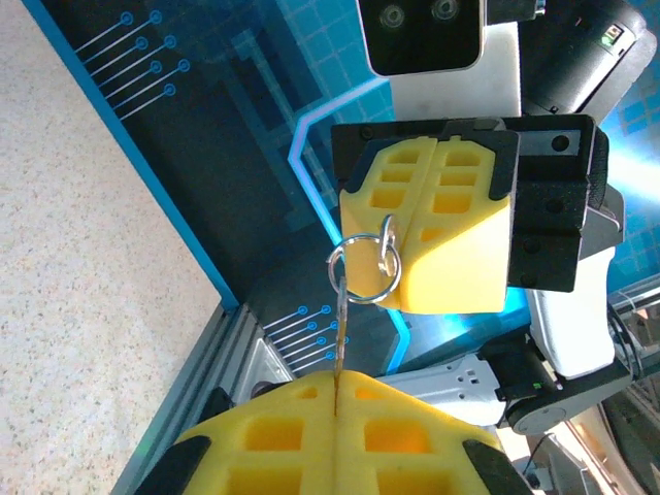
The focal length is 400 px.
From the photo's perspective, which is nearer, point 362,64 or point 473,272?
point 473,272

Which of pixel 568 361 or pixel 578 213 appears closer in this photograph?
pixel 578 213

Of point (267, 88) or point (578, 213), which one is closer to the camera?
point (578, 213)

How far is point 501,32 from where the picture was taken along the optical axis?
14.1 cm

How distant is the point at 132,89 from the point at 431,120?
609 mm

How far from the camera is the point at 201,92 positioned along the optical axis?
616 millimetres

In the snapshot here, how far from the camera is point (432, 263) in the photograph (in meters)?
0.101

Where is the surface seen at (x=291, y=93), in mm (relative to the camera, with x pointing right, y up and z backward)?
(-59, 235, -613)

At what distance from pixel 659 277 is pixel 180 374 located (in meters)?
0.770

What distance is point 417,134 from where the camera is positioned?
6.25 inches

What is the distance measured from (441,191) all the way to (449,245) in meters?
0.022

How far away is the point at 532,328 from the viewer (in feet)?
1.255

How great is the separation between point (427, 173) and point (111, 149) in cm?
56.4

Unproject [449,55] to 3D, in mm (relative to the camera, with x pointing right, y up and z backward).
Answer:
(43, 69, -144)

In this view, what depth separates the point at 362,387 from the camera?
0.267ft

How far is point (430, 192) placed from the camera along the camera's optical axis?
0.385ft

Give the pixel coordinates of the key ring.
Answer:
(363,270)

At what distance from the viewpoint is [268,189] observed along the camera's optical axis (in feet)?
2.180
